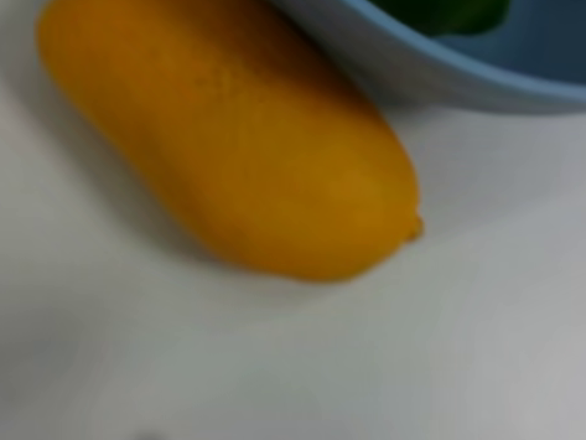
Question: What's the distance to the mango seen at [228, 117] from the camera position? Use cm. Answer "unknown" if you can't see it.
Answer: 17.8 cm

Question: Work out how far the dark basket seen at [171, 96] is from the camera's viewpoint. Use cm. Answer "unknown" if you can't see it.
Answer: unknown

